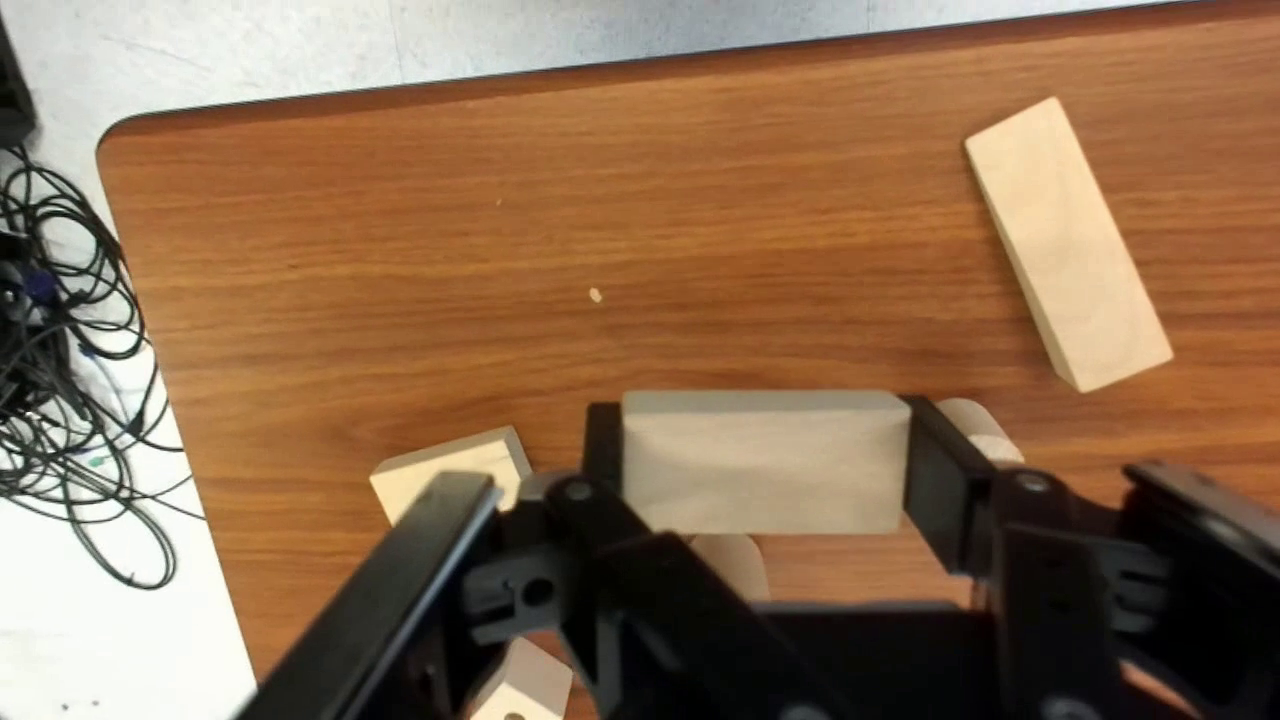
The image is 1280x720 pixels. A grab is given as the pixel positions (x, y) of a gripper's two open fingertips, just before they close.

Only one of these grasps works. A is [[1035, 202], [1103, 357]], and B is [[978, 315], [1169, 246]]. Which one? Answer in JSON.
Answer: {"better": "B", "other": "too_narrow"}

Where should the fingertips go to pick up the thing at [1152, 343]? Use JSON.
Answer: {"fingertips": [[977, 280], [1140, 208]]}

